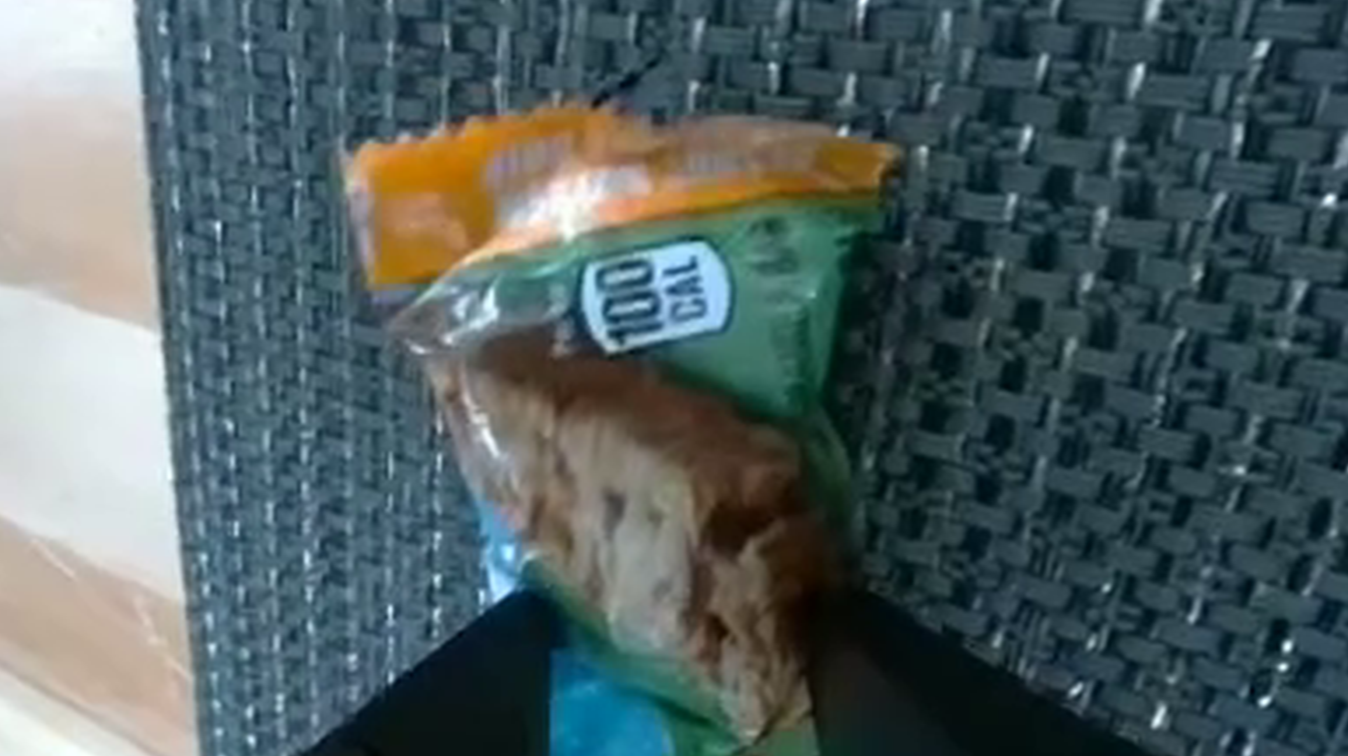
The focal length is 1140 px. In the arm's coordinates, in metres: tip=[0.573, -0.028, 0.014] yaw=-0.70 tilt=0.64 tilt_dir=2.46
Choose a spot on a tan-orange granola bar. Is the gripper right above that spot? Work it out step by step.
Tan-orange granola bar: pixel (649, 439)
Spot straight below the gripper: (689, 645)
Gap right in the picture ≈ 0.004 m
Gap up in the picture ≈ 0.026 m
Picture right, in the arm's axes = (cos(yaw), sin(yaw)) = (cos(-0.70), sin(-0.70)) = (0.765, -0.644)
Picture up, in the arm's axes = (-sin(yaw), cos(yaw)) = (0.644, 0.765)
Move = gap right * picture right + gap up * picture up = 0.004 * (0.765, -0.644) + 0.026 * (0.644, 0.765) = (0.020, 0.017) m
Target = tip + move = (0.573, -0.028) + (0.020, 0.017) = (0.593, -0.011) m
Length of the move = sqrt(0.020^2 + 0.017^2) = 0.026 m
Lined up (within 0.02 m)? 0.026 >= 0.02, so no
